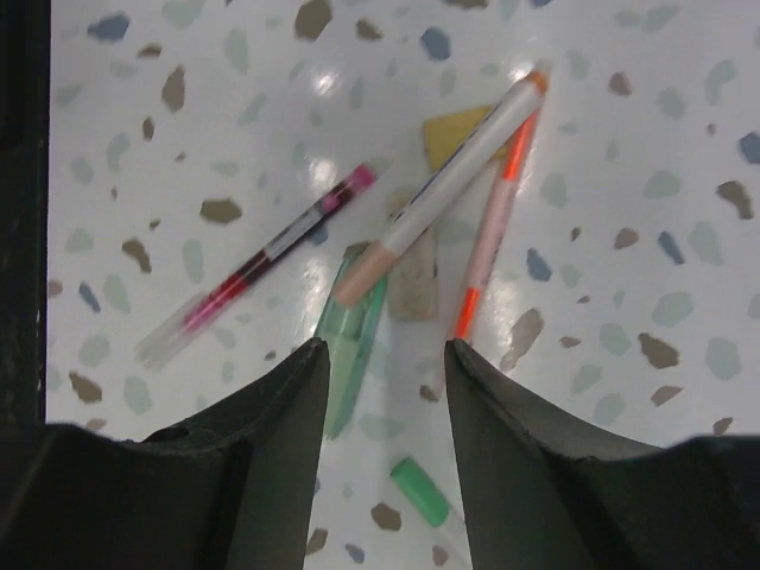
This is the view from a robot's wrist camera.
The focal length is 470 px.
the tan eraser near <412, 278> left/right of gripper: right
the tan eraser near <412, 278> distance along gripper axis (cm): 5.3
